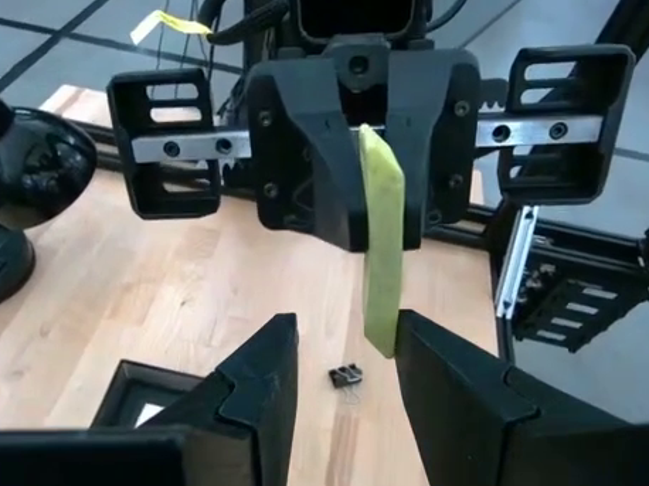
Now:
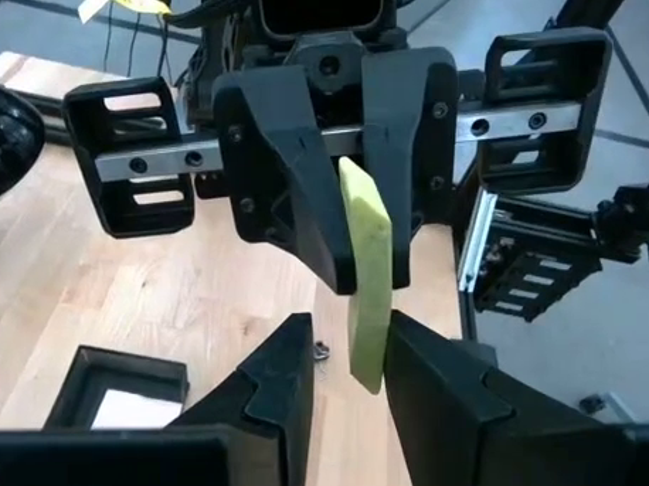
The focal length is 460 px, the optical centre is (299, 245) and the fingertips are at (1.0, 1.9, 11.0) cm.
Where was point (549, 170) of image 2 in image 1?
[571, 183]
